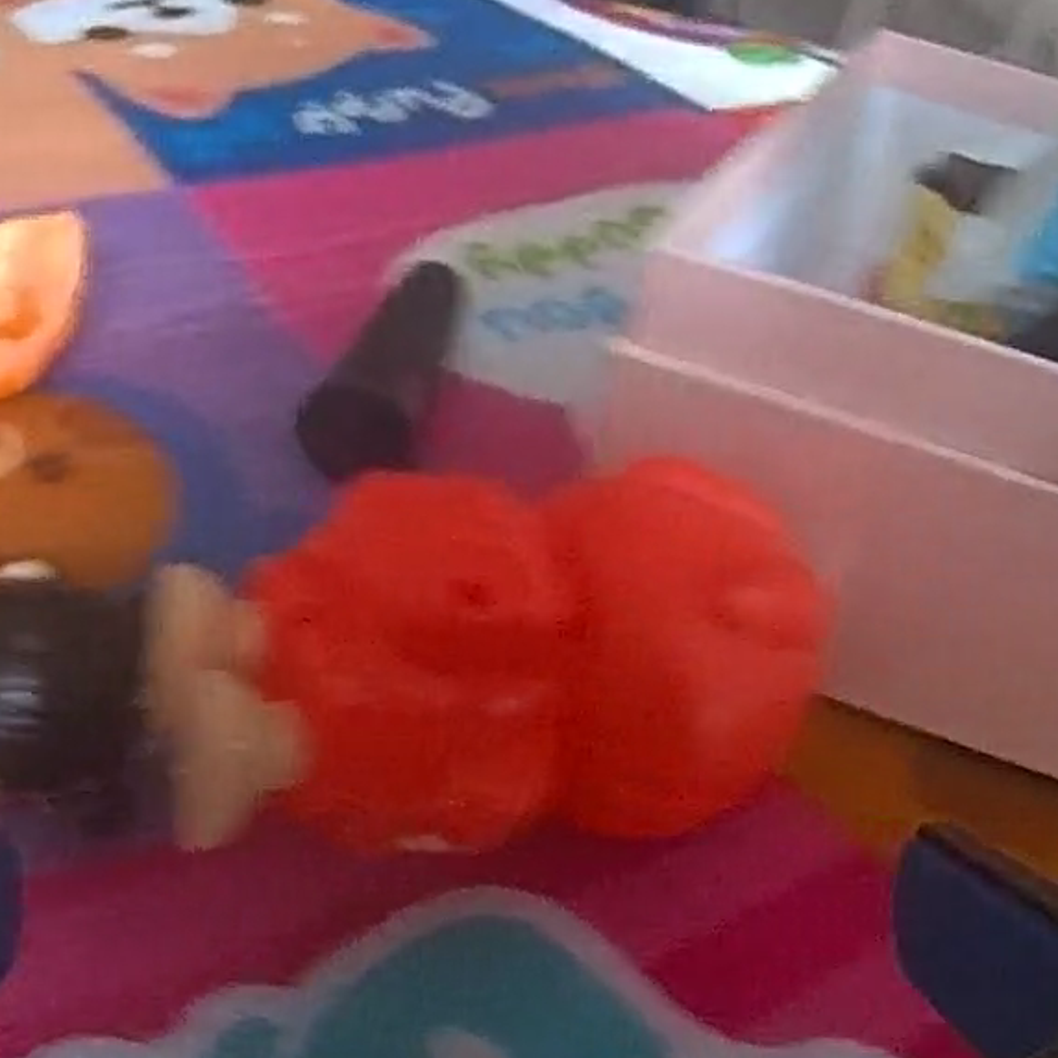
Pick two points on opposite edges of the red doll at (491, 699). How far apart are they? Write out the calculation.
True size ≈ 4.6 cm
Opposite edges: (479, 480), (499, 842)
Size in pixels = sqrt((499 - 479)^2 + (842 - 480)^2) = 363 px
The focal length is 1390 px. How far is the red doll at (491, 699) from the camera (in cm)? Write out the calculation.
Depth = focal length * true size / size in pixels = 1390 * 4.6 / 363 = 17.6 cm
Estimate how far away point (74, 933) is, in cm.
16.8
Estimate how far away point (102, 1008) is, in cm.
15.8
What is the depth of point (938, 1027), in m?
0.168
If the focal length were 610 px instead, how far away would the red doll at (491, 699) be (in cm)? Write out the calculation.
Depth = focal length * true size / size in pixels = 610 * 4.6 / 363 = 7.7 cm
